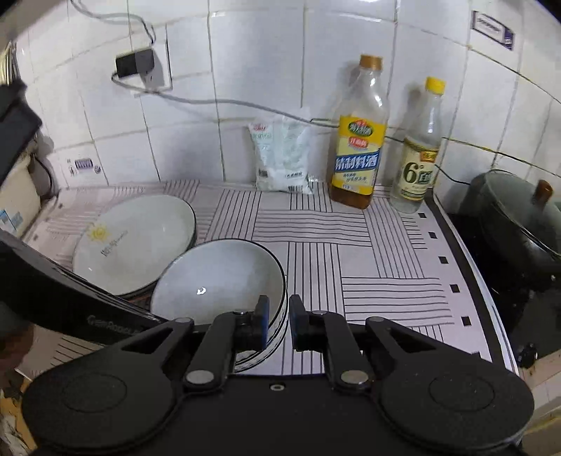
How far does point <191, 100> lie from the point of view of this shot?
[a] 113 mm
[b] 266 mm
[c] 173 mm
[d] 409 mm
[d]
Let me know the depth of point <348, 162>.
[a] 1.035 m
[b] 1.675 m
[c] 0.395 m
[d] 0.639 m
[c]
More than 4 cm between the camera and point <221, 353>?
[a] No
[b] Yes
[b]
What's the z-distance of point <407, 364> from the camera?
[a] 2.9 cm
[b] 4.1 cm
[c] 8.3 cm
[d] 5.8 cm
[d]
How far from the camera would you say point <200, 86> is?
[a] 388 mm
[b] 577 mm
[a]
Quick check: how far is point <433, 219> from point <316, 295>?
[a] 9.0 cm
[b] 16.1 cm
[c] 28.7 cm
[c]
